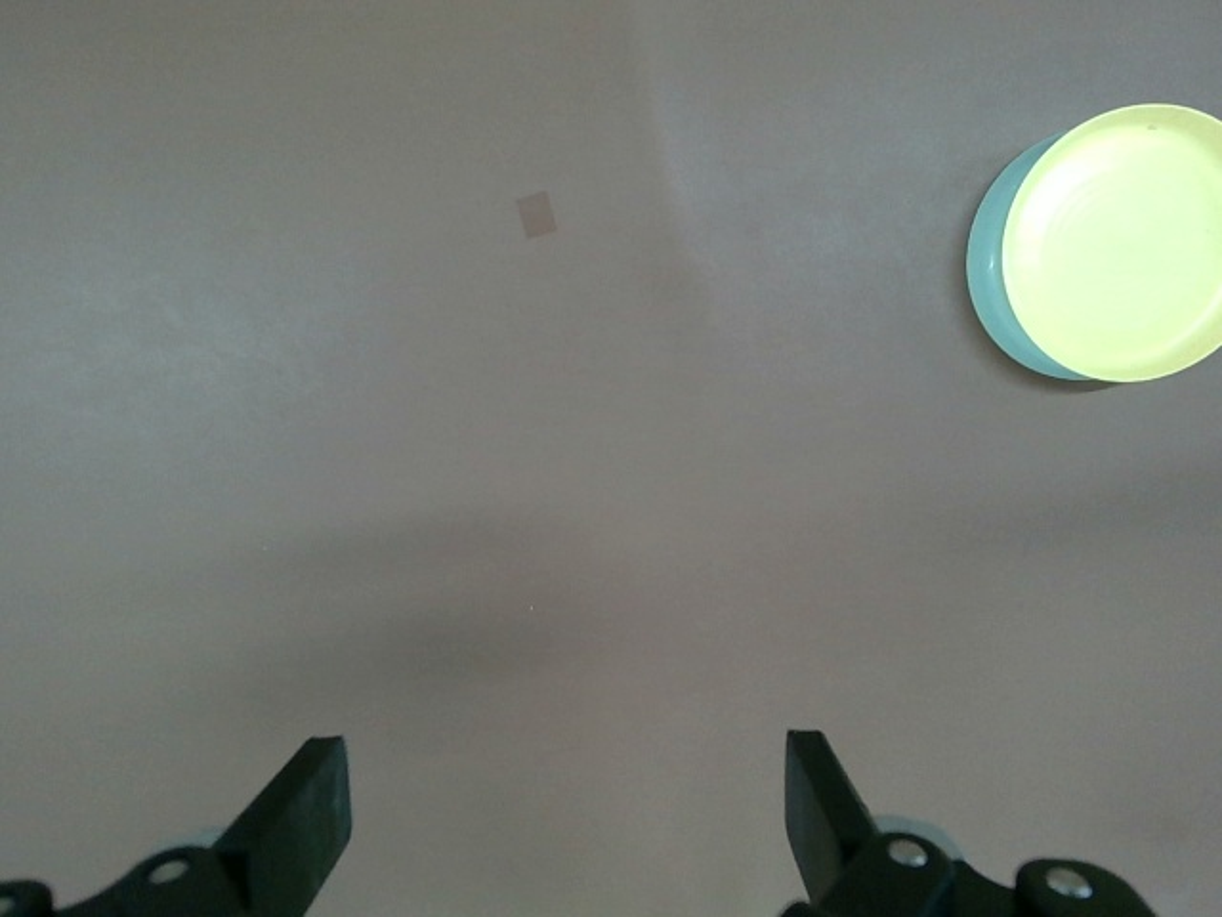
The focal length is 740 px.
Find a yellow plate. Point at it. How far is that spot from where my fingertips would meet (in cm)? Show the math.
Where the fingertips would meet: at (570, 746), depth ≈ 16.4 cm
Yellow plate: at (1117, 241), depth ≈ 51.6 cm
Ahead = object depth − fingertip depth = 51.6 − 16.4 = 35.2 cm
Right of the fingertips ≈ 36.3 cm
Down from the fingertips ≈ -22.1 cm
Total distance = √(ahead² + right² + down²) = √(35.2² + 36.3² + (-22.1)²) = 55.2 cm
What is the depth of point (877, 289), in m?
0.548
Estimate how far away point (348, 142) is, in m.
0.548
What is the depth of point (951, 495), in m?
0.567
